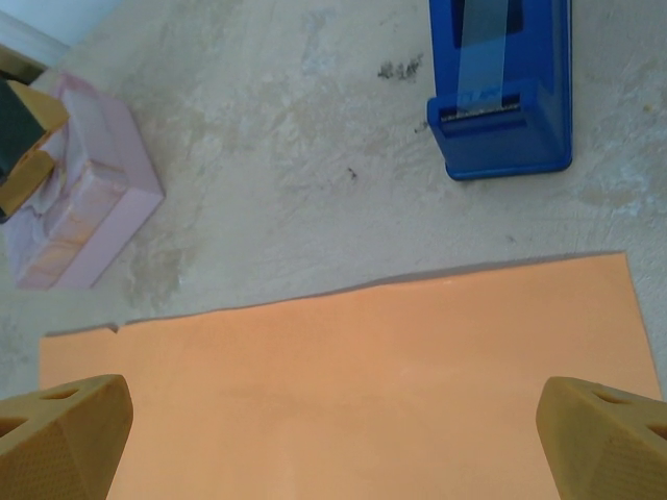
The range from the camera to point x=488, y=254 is 0.221 m.
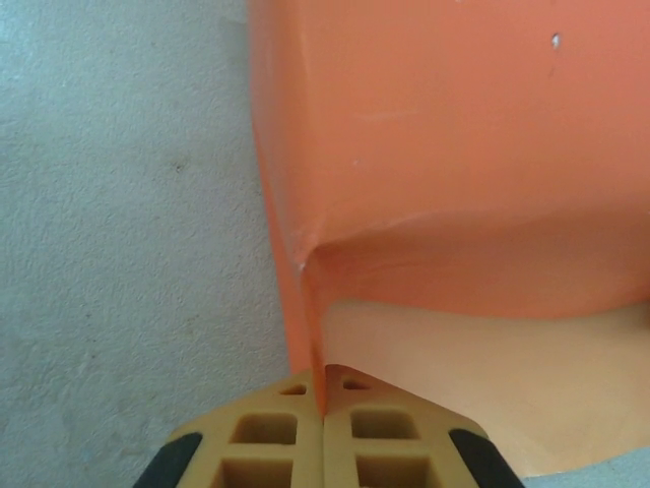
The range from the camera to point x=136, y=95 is 0.122 m.
